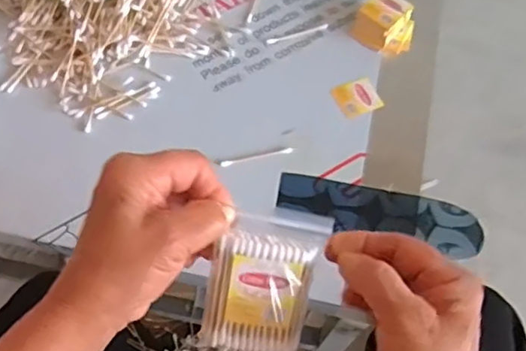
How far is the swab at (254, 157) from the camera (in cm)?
57.8
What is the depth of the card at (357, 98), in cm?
60.2
